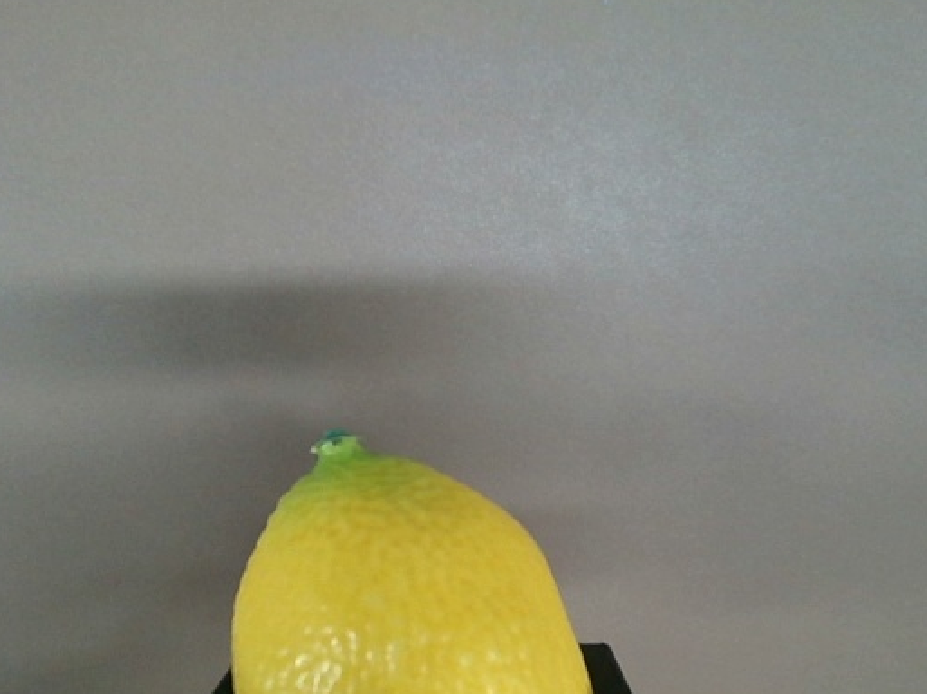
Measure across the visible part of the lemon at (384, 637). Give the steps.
Actual span ~ 5.9 cm
Endpoints: (234, 637), (573, 637)
Span in the image = 573 - 234 = 339 px
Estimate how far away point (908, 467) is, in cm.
25.6
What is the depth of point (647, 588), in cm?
26.3
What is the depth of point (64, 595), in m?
0.26
